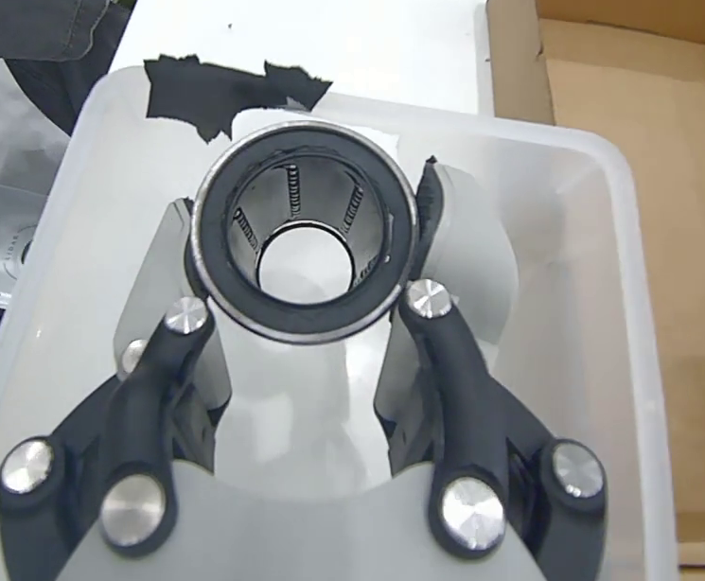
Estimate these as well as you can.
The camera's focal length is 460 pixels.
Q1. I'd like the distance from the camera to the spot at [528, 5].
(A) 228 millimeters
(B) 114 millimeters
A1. A

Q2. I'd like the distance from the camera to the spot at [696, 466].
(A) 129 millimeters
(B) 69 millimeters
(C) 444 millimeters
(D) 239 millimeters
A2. D

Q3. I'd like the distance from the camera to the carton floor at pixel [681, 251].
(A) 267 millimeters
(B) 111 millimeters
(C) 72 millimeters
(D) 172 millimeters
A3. A

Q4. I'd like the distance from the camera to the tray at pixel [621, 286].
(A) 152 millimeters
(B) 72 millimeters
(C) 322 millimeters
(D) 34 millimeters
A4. A

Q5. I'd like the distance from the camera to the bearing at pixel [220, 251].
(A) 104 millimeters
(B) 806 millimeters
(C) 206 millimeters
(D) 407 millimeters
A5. A

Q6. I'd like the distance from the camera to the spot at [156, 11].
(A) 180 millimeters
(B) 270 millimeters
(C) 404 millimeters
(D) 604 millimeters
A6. B

